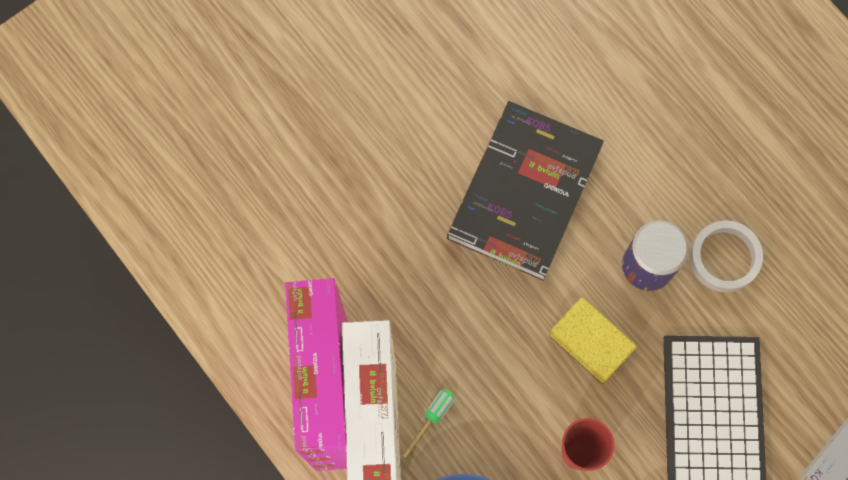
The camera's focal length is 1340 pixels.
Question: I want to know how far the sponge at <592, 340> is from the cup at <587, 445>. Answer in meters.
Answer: 0.14 metres.

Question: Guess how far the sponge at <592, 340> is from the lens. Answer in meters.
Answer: 1.80 metres.

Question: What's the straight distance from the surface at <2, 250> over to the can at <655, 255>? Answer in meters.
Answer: 1.33 metres.

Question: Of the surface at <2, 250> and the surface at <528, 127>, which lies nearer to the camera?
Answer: The surface at <528, 127>.

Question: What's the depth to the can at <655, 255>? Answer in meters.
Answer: 1.76 metres.

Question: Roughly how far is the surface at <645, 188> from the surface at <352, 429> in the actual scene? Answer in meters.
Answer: 0.62 metres.

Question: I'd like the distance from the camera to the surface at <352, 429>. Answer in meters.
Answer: 1.52 metres.

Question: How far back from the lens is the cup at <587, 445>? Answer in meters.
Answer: 1.80 metres.

